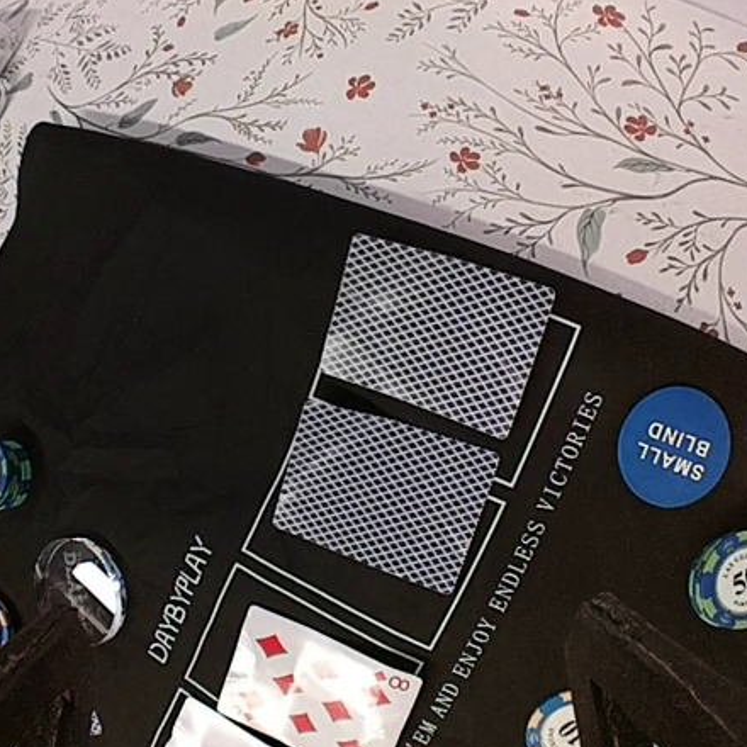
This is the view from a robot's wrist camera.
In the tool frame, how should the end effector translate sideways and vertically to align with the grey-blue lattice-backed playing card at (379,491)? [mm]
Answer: Move 22 mm to the right and 70 mm down.
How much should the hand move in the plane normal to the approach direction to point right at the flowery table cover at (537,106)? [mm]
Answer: The sideways and vertical offset from the gripper's axis to the flowery table cover at (537,106) is 105 mm to the right and 85 mm up.
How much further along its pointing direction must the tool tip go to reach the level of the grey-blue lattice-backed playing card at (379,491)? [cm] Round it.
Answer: About 13 cm along the axis.
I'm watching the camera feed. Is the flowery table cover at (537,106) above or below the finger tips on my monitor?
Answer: The flowery table cover at (537,106) appears above the finger tips in the picture.
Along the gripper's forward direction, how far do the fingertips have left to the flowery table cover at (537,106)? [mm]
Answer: About 220 mm.
